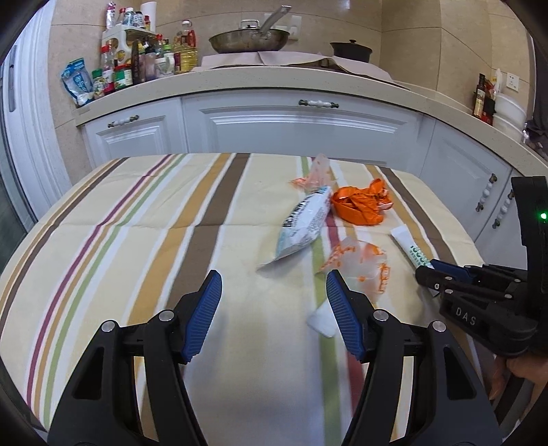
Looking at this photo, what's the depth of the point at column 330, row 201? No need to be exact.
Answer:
Along the camera's viewing axis, the point at column 330, row 201 is 24 cm out.
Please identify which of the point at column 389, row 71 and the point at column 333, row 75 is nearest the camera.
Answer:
In the comparison between the point at column 389, row 71 and the point at column 333, row 75, the closer to the camera is the point at column 333, row 75.
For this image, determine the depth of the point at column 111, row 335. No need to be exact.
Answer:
The point at column 111, row 335 has a depth from the camera of 5 cm.
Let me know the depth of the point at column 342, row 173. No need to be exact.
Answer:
The range from the camera to the point at column 342, row 173 is 35 cm.
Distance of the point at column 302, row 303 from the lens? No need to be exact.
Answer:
The camera is separated from the point at column 302, row 303 by 16 cm.
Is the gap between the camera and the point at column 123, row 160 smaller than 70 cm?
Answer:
Yes.
